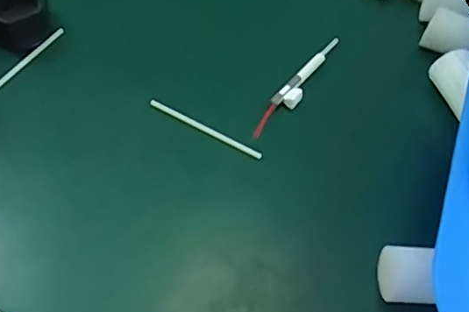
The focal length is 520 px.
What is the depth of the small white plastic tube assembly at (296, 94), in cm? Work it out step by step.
Endpoints: (337, 38), (254, 139)
Real size ~ 6.5 cm
Apparent size = sqrt((337 - 254)**2 + (139 - 38)**2) = 131 px
Distance from the camera = focal length * real size / apparent size = 520 * 6.5 / 131 = 25.8 cm
